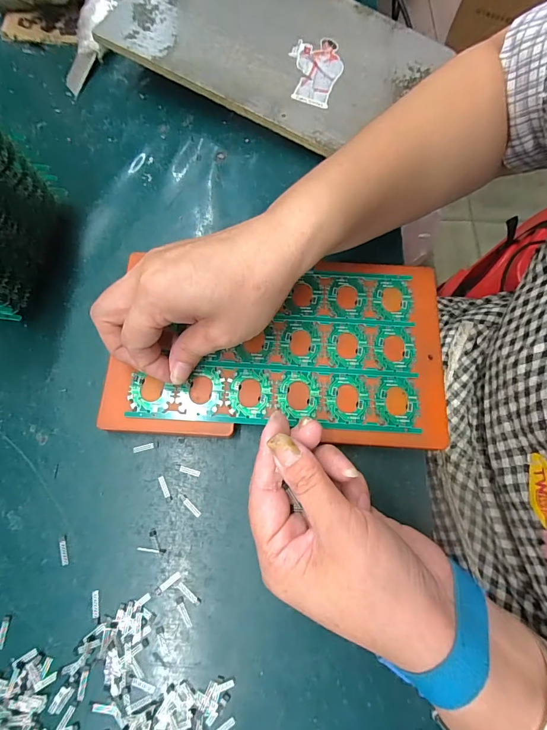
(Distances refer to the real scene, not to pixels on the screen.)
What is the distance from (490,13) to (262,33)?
1323mm

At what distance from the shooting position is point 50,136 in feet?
1.118

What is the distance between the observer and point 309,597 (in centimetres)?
17.0

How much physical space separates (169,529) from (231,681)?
0.095 metres

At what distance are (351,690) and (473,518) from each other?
13.9 centimetres

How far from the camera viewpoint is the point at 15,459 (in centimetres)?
25.7

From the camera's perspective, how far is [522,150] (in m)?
0.254

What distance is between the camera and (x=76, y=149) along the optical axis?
338mm

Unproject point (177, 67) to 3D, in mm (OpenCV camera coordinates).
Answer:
(-84, -261, 320)

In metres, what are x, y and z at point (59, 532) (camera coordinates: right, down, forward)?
(-0.143, 0.112, 0.244)

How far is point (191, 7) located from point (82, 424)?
400mm

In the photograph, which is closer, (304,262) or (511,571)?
(304,262)

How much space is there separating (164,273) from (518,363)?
0.207m

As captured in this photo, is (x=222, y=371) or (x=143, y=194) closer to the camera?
(x=222, y=371)

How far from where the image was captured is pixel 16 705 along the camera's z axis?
0.701 ft

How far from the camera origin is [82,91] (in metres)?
0.357

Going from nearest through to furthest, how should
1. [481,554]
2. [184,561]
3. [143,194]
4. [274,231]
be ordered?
[274,231], [184,561], [481,554], [143,194]

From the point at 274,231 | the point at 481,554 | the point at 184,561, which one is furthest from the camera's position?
the point at 481,554

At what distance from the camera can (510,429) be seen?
217mm

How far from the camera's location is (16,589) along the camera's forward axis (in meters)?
0.234

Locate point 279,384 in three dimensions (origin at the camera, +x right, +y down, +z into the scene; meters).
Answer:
(0.004, 0.014, 0.257)

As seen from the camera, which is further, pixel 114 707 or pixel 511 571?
pixel 511 571

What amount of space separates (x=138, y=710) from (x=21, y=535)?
0.129 m
